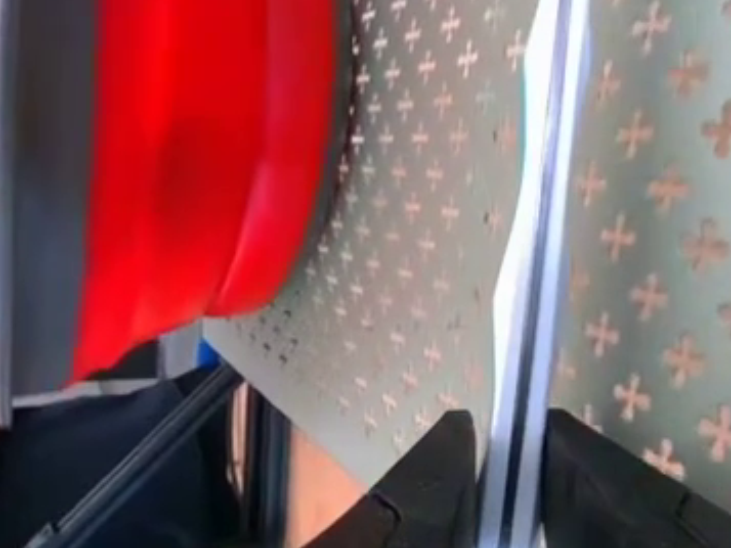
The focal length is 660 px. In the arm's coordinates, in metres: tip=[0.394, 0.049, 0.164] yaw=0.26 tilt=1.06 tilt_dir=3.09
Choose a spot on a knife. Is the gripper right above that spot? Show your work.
Knife: pixel (535, 195)
Going straight down, the gripper lands at: (565, 424)
Offset right in the image ~ 0.006 m, ignoring height (the point only appears left of the landing spot because of the viewpoint)
Offset up in the image ~ 0.039 m
Image right, in the arm's axes = (cos(yaw), sin(yaw)) = (cos(0.26), sin(0.26)) = (0.966, 0.257)
Image up, in the arm's axes = (-sin(yaw), cos(yaw)) = (-0.257, 0.966)
Move = offset right * image right + offset up * image up = 0.006 * (0.966, 0.257) + 0.039 * (-0.257, 0.966) = (-0.004, 0.039) m
Target = tip + move = (0.394, 0.049) + (-0.004, 0.039) = (0.390, 0.088) m
Length of the move = sqrt((-0.004)**2 + 0.039**2) = 0.039 m
Lined up (within 0.02 m)? 0.039 >= 0.02, so no
